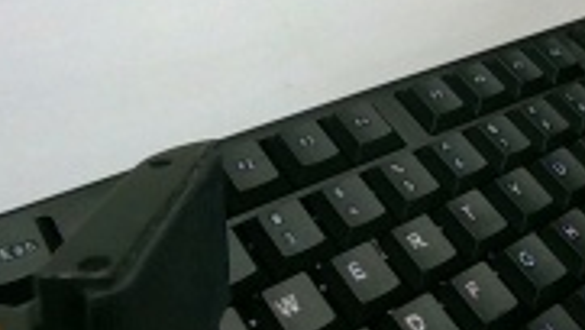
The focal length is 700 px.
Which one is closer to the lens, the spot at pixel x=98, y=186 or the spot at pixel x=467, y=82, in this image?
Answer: the spot at pixel x=98, y=186
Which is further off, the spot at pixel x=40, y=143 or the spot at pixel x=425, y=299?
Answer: the spot at pixel x=40, y=143
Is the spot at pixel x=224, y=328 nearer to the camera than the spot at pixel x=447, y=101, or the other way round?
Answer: the spot at pixel x=224, y=328
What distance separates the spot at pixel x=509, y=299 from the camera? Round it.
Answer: around 17cm
